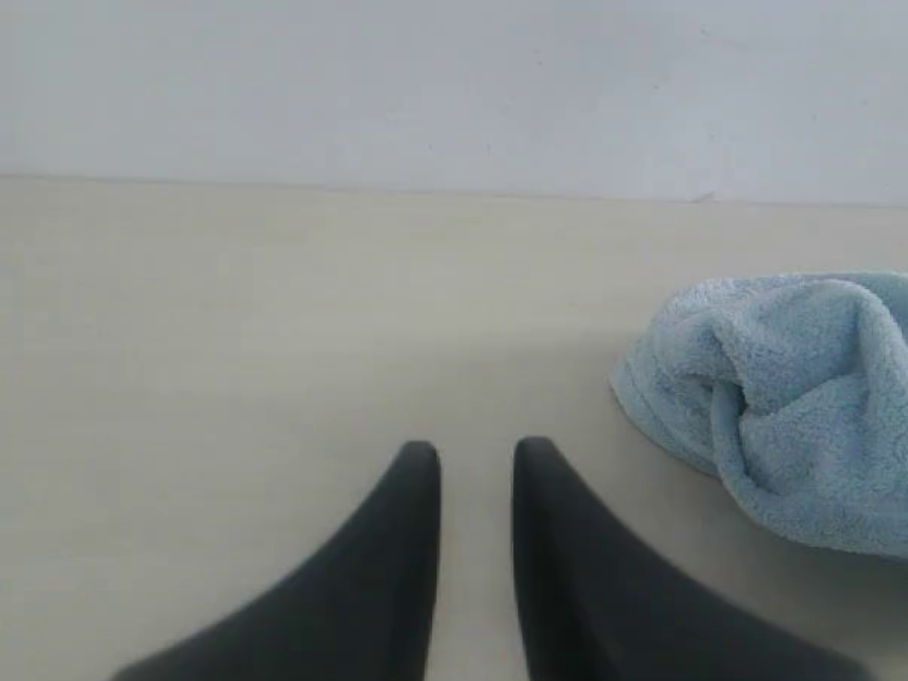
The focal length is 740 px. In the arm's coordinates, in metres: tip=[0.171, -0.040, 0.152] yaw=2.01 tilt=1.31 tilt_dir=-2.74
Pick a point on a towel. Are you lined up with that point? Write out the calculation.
Towel: at (810, 390)
Where the gripper would land if lowered vertically: below the picture
Error right in the picture: about 0.166 m
Error up in the picture: about 0.185 m
Picture right, in the arm's axes = (cos(yaw), sin(yaw)) = (cos(2.01), sin(2.01)) = (-0.425, 0.905)
Picture up, in the arm's axes = (-sin(yaw), cos(yaw)) = (-0.905, -0.425)
Move = error right * picture right + error up * picture up = 0.166 * (-0.425, 0.905) + 0.185 * (-0.905, -0.425) = (-0.238, 0.072) m
Goal = tip + move = (0.171, -0.040) + (-0.238, 0.072) = (-0.067, 0.032) m
Distance to move = sqrt((-0.238)^2 + 0.072^2) = 0.249 m
Lined up (within 0.02 m)? 0.249 >= 0.02, so no
